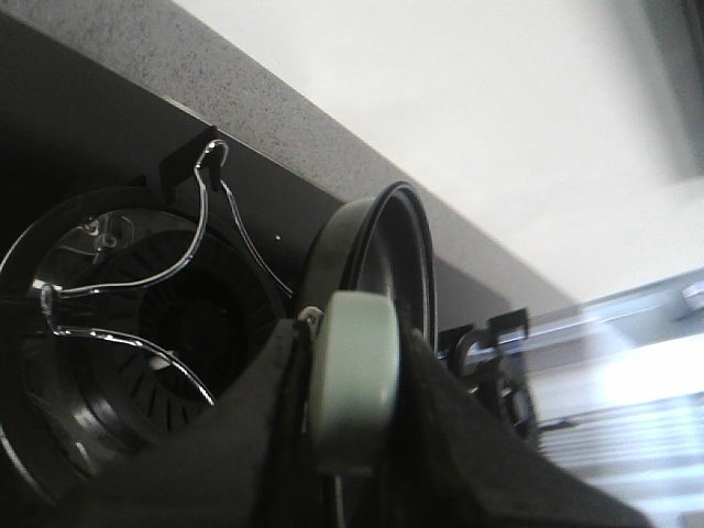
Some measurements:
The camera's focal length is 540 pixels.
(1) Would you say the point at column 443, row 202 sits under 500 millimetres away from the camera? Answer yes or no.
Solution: no
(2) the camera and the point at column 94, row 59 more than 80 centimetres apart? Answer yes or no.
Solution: no
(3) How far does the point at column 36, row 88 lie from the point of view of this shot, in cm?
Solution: roughly 29.8 centimetres
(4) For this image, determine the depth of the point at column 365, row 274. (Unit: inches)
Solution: roughly 10.0 inches
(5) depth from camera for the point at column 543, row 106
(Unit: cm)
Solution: roughly 56.5 centimetres
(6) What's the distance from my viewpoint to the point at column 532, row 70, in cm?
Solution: roughly 51.5 centimetres
